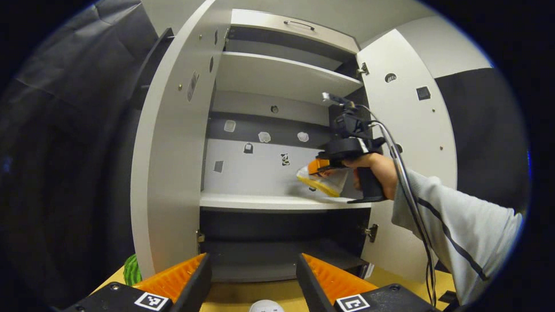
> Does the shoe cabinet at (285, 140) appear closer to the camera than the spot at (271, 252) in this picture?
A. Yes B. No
B
